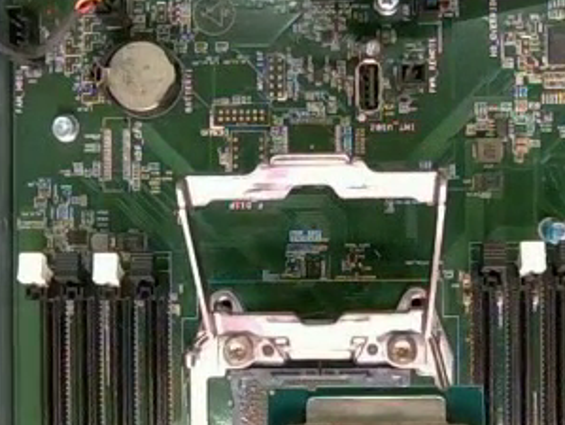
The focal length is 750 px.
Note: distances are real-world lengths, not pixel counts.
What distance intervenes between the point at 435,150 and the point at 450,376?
65mm

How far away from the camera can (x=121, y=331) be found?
218mm

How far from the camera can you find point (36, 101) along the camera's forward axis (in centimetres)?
22.4

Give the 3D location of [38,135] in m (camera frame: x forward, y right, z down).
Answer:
(0.224, -0.071, -0.023)

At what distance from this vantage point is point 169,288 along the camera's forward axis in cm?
21.9

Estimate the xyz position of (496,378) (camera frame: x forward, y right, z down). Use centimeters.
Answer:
(20.9, 6.1, 4.7)

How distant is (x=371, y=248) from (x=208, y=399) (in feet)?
0.210

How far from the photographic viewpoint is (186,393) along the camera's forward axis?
21.8 cm

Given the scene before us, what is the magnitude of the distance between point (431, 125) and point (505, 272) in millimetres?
47

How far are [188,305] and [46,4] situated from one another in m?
0.098

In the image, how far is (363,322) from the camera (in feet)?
0.675

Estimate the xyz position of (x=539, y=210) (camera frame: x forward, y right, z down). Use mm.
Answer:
(211, 74, 0)

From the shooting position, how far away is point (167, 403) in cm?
21.9

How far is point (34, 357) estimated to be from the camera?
22.2cm

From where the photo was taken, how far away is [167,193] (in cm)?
22.1

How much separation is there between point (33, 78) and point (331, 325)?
0.114 m

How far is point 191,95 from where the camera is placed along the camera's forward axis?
0.220m

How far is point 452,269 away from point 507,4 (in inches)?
3.08
